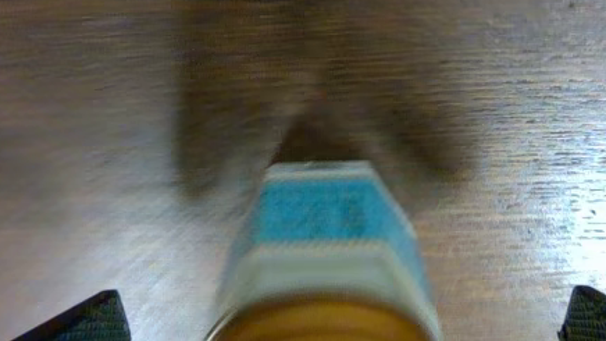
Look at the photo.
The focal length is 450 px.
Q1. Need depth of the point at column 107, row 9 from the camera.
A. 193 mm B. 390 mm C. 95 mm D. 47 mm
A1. C

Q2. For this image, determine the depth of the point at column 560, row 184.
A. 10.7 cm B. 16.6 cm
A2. A

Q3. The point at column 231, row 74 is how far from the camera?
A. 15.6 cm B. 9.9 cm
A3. B

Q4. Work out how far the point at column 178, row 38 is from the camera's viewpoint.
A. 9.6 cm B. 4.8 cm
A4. A

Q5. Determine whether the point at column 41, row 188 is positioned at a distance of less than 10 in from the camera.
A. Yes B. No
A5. A

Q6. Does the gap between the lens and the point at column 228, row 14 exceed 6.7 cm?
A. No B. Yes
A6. B

